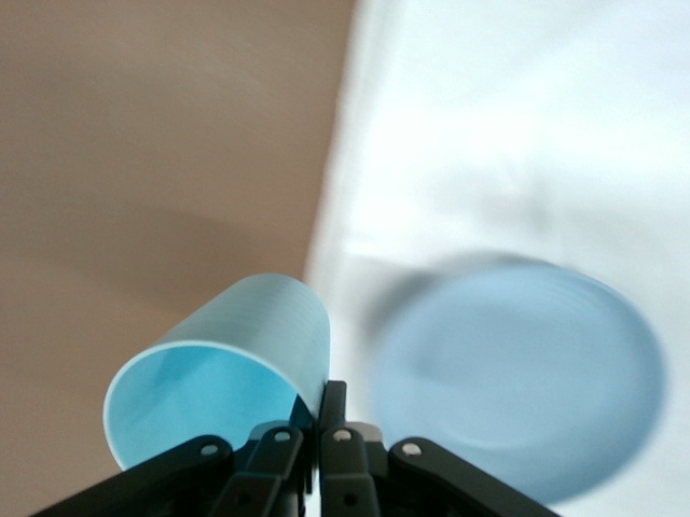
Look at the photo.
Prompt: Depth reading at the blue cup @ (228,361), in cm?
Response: 19.9

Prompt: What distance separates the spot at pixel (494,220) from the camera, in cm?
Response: 27.0

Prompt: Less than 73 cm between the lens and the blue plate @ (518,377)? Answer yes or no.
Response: yes

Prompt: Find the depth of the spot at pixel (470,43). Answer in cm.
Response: 24.1

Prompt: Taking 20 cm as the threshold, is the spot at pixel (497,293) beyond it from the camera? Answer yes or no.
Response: yes

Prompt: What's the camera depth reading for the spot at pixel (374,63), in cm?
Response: 25.0

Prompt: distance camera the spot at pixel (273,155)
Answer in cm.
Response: 27.4

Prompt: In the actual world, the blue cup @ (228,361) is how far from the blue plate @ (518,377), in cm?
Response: 20.7

